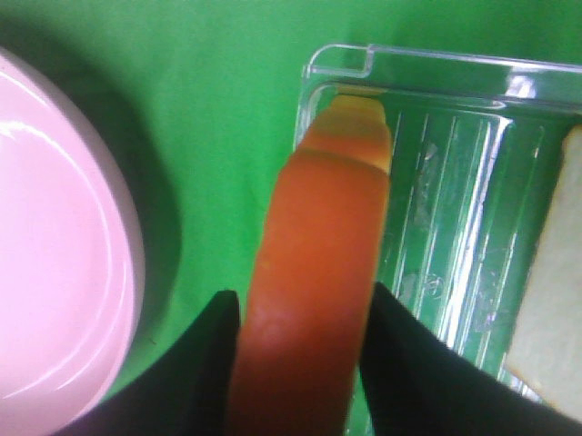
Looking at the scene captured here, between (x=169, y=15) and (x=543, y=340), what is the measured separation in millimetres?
208

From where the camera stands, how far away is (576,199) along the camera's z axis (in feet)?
0.581

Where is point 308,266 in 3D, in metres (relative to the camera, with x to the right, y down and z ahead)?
(0.003, 0.010, 0.071)

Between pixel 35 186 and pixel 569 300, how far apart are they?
0.233m

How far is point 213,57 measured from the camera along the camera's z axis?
200mm

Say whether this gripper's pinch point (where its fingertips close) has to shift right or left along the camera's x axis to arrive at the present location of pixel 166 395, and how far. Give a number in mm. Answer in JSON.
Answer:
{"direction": "left", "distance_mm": 20}

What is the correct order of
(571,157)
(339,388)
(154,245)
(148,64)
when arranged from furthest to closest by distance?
(154,245)
(148,64)
(571,157)
(339,388)

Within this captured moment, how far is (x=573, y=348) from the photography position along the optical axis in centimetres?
17.1

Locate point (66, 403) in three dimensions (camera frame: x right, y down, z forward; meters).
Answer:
(-0.112, 0.101, 0.230)

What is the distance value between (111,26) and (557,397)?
0.782 feet

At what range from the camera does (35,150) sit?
20.8 centimetres

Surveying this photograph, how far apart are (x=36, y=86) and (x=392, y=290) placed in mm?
175

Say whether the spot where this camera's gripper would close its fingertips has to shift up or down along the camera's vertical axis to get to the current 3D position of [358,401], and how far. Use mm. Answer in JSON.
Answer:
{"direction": "down", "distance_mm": 69}

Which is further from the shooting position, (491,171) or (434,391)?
(491,171)

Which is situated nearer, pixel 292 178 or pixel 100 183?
pixel 292 178

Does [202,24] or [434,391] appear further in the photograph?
[202,24]

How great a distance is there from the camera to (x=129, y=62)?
8.06 inches

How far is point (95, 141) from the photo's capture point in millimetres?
189

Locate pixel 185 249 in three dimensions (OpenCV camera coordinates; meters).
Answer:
(-0.052, 0.023, 0.223)

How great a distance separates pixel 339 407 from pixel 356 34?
0.522 feet

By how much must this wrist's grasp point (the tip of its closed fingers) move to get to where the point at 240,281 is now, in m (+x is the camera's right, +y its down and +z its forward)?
(-0.025, 0.008, 0.104)

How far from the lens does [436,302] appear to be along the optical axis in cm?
21.5

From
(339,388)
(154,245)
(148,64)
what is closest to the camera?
(339,388)

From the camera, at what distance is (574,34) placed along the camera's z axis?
0.183 metres

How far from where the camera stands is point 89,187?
20.0cm

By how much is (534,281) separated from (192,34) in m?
0.183

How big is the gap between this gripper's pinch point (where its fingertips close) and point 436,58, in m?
0.097
